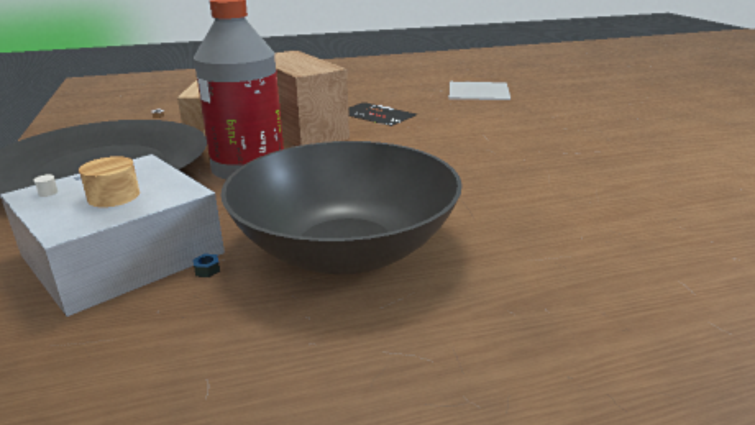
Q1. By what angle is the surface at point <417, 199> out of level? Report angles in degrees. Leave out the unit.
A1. 49

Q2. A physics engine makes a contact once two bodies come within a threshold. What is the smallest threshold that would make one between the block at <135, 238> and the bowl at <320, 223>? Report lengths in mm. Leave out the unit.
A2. 6

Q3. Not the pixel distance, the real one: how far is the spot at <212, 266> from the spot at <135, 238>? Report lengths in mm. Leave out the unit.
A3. 51

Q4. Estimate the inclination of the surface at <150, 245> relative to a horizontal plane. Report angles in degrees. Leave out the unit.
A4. 90

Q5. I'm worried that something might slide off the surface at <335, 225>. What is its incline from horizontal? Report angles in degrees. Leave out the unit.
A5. 1

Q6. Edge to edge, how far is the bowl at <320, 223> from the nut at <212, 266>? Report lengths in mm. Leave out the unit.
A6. 27

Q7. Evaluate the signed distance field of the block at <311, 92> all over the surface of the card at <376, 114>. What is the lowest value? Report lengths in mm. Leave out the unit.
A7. 35

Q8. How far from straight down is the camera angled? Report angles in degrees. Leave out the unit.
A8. 63

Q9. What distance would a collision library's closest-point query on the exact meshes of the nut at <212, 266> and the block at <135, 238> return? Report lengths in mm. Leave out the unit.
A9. 4

